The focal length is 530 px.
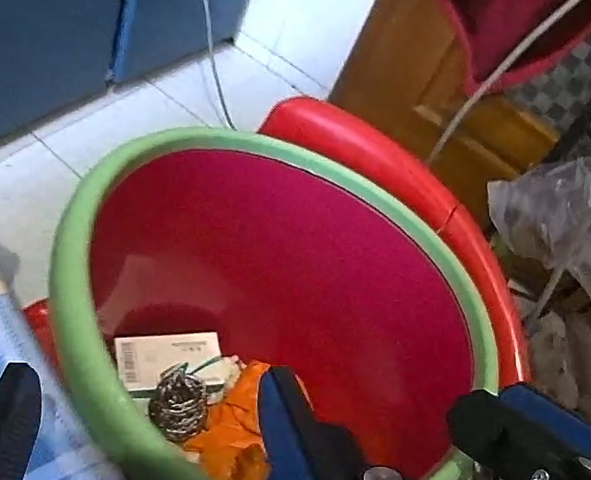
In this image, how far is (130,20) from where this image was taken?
0.860 meters

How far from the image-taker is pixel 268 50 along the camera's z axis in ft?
4.018

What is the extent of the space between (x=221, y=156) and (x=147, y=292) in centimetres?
13.1

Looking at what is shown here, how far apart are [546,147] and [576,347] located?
403 mm

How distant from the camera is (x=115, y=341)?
416 millimetres

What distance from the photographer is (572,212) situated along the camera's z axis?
1.220ft

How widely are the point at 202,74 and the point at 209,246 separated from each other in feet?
2.806

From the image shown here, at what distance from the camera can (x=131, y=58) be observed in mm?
943

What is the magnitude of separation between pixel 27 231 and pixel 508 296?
697 mm

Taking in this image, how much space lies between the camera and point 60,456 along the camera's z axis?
0.126 m

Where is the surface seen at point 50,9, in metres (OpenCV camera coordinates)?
(-0.351, -0.354, 0.687)

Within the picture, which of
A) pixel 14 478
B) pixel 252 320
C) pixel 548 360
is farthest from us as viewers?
pixel 548 360

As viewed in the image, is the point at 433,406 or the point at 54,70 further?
the point at 54,70

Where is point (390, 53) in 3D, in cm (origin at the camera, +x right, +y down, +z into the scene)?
(19.3, -34.5, 96.3)

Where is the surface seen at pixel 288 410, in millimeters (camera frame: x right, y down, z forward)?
(0, 34, 103)

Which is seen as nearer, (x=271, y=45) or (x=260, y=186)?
(x=260, y=186)

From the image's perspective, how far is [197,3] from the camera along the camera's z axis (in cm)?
99.6

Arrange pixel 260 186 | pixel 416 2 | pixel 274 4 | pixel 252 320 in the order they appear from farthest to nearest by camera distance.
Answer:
pixel 274 4 > pixel 416 2 > pixel 252 320 > pixel 260 186

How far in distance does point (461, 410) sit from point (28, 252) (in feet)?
2.424

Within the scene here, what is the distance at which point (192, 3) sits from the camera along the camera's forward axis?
3.225 feet

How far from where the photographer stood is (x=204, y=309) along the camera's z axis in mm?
433

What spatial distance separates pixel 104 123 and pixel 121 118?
0.120 feet

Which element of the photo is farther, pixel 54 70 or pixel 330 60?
pixel 330 60
